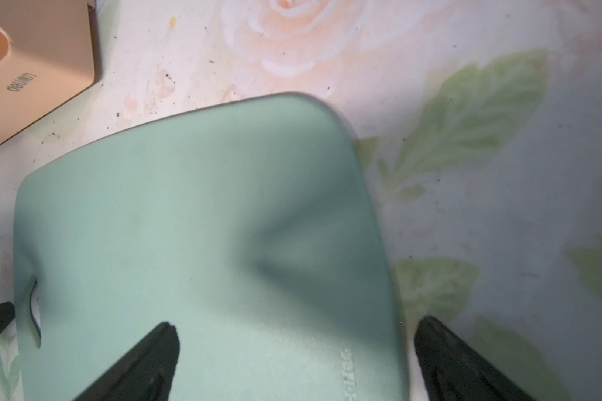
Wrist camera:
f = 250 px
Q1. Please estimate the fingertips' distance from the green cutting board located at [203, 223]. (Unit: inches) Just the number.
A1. 2.8

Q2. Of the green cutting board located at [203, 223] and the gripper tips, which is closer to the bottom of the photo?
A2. the gripper tips

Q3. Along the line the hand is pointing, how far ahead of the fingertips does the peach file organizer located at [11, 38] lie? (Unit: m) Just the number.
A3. 0.101

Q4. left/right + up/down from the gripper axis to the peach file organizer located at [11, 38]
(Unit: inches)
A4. 6.4 to the left and 3.7 up

